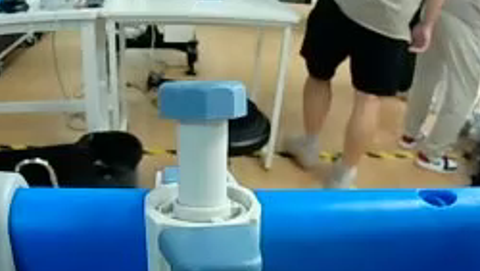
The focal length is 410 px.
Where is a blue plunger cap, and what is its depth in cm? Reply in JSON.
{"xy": [204, 100], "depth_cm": 8.5}
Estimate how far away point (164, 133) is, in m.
2.205
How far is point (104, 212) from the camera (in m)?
0.109
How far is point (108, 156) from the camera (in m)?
1.608
